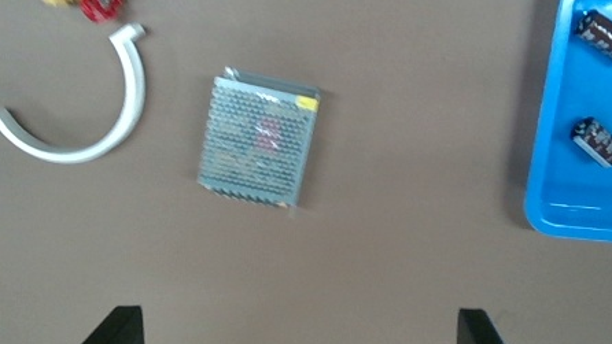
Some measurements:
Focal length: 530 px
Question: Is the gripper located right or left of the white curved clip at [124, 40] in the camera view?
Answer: right

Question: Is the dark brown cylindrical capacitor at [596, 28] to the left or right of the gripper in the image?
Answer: right

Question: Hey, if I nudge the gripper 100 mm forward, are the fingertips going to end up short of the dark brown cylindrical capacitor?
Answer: Yes.

